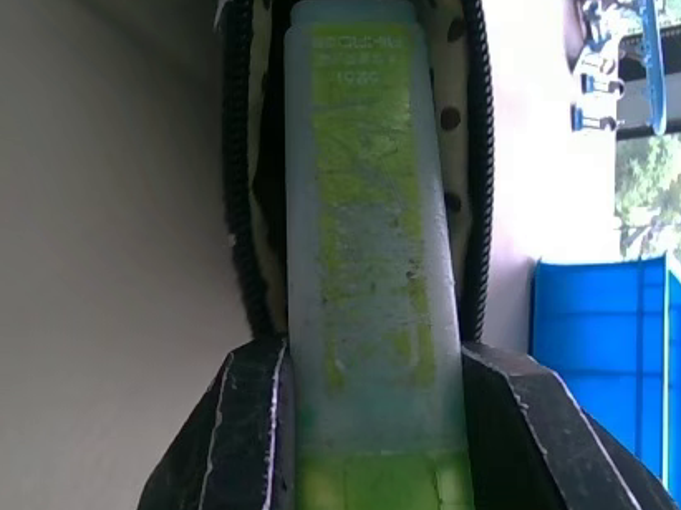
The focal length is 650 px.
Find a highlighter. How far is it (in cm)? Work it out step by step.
Position in the image: (371, 287)
Edges: (291, 343), (460, 341)
Apparent size = √((460 − 291)² + (343 − 341)²) = 169 px
Actual size ≈ 2.3 cm
Depth = focal length × actual size / apparent size = 650 × 2.3 / 169 = 8.8 cm
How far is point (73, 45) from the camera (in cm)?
14.5
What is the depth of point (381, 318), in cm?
9.0
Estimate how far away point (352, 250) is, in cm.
9.4
